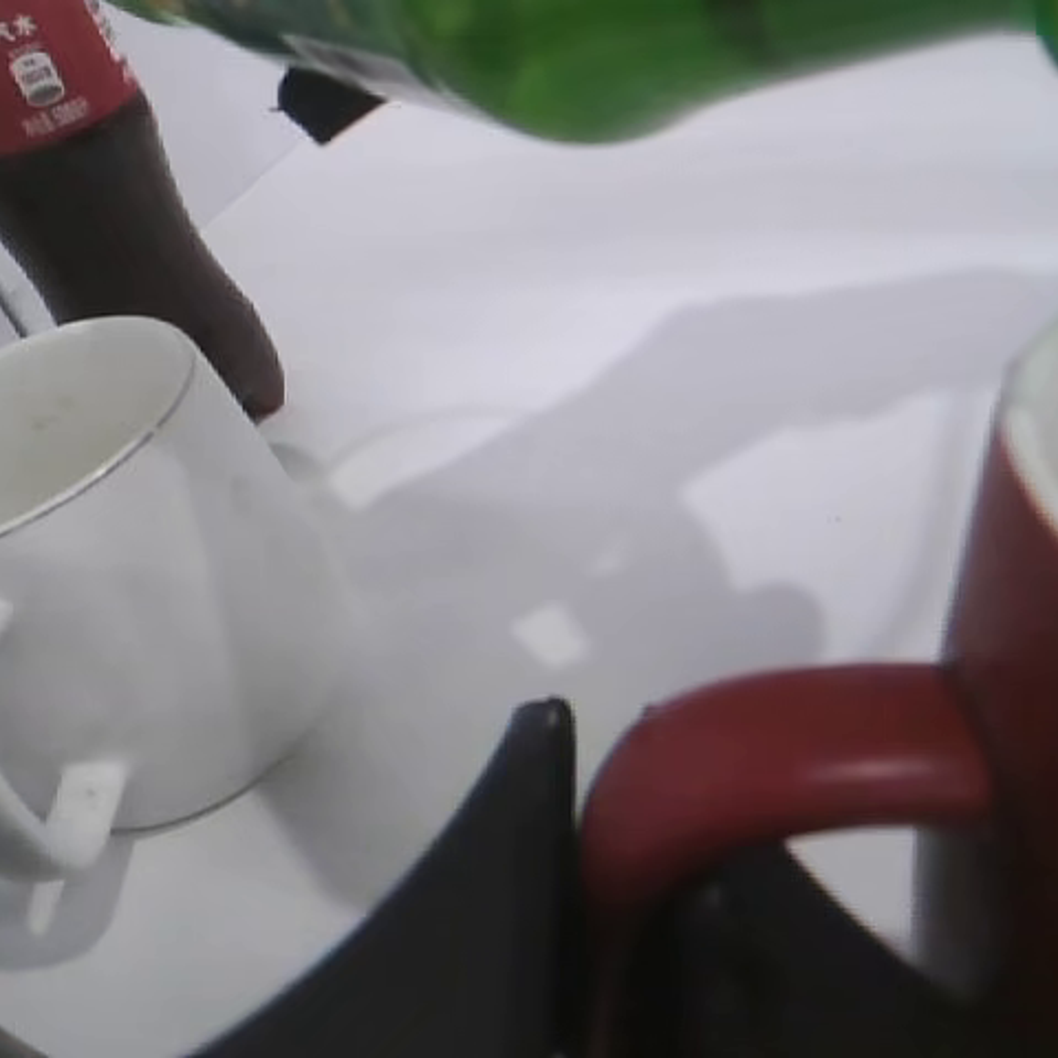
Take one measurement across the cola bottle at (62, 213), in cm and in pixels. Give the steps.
Actual span ≈ 5.1 cm
Edge pixels: (4, 244), (165, 161)
Span in pixels = √((165 − 4)² + (244 − 161)²) = 181 px
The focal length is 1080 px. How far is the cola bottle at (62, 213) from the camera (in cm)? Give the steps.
Distance from the camera = focal length × actual span / span in pixels = 1080 × 5.1 / 181 = 30.4 cm
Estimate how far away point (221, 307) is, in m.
0.35
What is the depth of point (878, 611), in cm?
24.8
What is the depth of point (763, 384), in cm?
32.3
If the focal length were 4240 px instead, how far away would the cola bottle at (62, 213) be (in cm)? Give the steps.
Distance from the camera = focal length × actual span / span in pixels = 4240 × 5.1 / 181 = 119.5 cm
